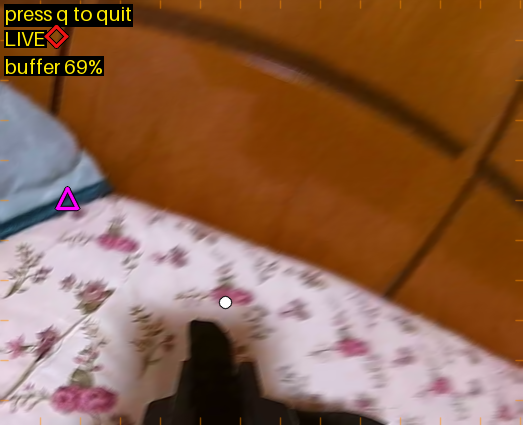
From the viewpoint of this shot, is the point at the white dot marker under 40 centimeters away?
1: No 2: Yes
2

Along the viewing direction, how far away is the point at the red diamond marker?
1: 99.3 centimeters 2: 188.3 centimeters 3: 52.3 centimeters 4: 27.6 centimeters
4

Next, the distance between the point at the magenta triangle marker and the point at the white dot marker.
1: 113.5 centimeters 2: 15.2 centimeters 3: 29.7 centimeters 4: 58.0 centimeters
2

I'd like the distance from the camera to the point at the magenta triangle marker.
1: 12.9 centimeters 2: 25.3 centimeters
2

